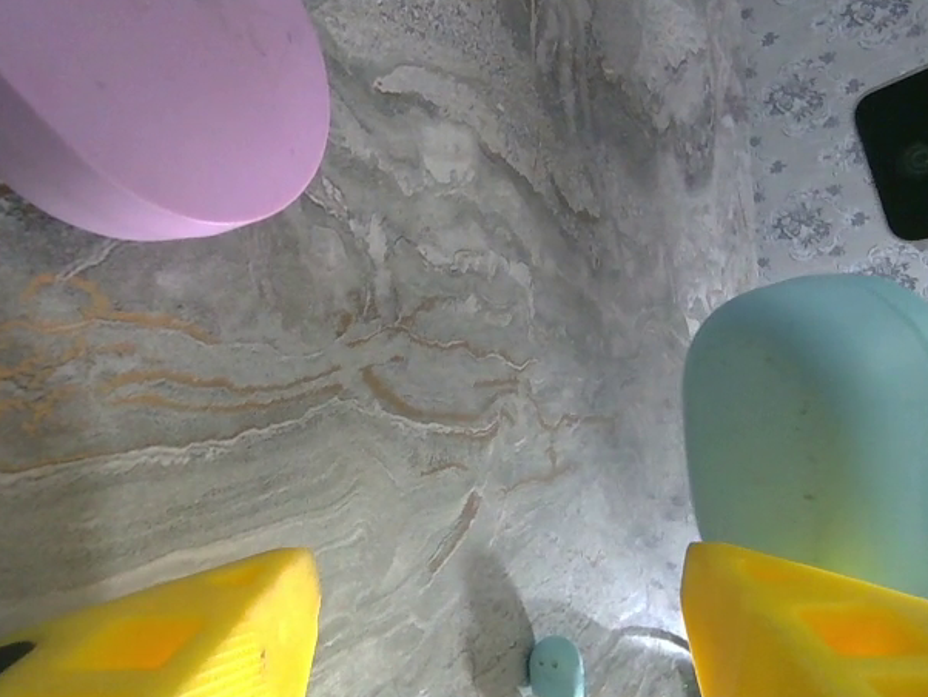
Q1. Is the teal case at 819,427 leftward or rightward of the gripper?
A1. right

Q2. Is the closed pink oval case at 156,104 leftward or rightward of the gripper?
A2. left

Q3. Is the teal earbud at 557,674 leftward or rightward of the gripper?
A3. right

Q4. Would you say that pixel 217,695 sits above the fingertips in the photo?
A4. no

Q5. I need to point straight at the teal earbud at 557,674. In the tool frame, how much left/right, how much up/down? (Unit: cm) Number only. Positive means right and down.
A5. [2, 8]

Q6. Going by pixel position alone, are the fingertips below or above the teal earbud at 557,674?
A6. above

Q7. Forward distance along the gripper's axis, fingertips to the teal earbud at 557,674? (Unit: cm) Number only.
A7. 4

